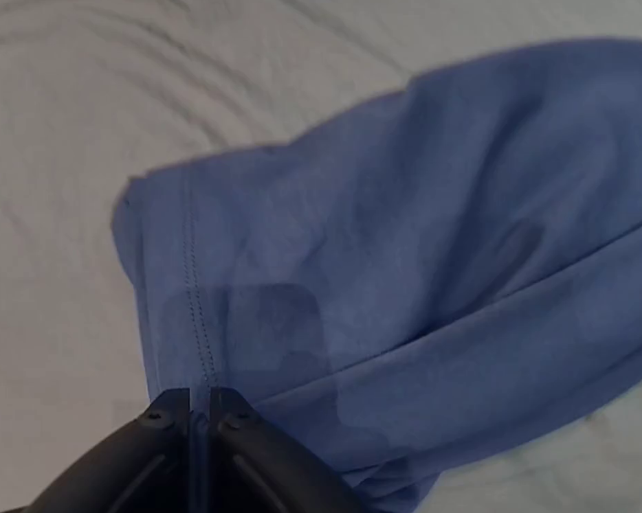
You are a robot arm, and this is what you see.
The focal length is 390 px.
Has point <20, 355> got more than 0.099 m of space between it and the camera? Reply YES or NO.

YES

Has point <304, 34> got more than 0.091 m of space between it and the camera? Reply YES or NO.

YES

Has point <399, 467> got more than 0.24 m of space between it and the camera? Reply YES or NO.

NO

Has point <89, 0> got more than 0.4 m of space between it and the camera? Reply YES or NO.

NO

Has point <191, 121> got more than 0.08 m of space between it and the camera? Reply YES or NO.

YES

